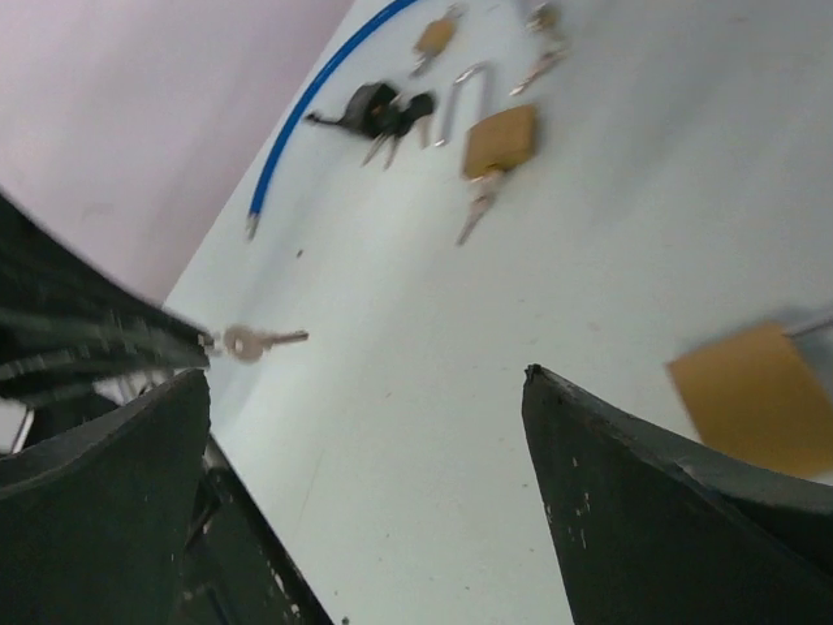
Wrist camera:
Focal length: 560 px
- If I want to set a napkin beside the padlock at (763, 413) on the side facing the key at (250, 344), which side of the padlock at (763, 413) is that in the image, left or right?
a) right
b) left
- b
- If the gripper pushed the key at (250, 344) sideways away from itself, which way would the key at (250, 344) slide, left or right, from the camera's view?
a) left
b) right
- a
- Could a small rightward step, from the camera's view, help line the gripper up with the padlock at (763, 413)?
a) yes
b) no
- a
